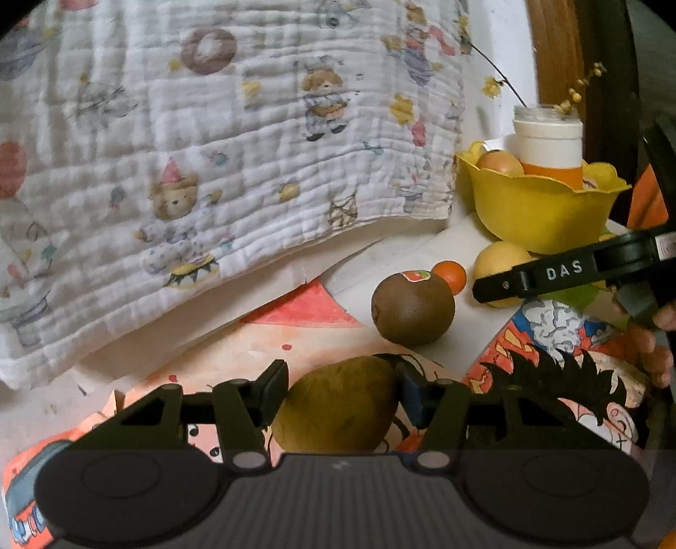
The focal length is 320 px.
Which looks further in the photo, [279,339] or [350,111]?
[279,339]

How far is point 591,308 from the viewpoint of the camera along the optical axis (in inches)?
8.63

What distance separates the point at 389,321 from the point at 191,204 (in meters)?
0.15

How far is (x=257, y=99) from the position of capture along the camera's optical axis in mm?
173

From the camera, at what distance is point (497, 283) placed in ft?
0.63

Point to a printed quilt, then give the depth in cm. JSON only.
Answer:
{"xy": [211, 169], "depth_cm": 16.9}

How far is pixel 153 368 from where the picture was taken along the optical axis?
203mm

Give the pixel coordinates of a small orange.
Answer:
(451, 272)

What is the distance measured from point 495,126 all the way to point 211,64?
42.9 centimetres

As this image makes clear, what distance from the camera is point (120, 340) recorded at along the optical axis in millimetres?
164

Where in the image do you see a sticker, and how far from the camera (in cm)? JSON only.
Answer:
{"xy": [416, 276], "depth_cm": 22.1}

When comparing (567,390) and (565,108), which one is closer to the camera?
(567,390)

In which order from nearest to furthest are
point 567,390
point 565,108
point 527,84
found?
point 567,390
point 565,108
point 527,84

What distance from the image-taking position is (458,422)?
7.2 centimetres

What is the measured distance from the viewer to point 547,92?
32.9 centimetres

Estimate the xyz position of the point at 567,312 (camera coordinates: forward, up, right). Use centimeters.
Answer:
(21.8, -3.0, 20.1)

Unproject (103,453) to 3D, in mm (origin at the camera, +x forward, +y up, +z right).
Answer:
(46, -39, -53)

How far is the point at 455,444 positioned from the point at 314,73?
22.9 centimetres

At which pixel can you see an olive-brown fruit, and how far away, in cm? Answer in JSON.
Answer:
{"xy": [339, 410], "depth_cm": 11.5}

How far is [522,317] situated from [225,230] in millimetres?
239

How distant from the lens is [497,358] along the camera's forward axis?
19.7 centimetres
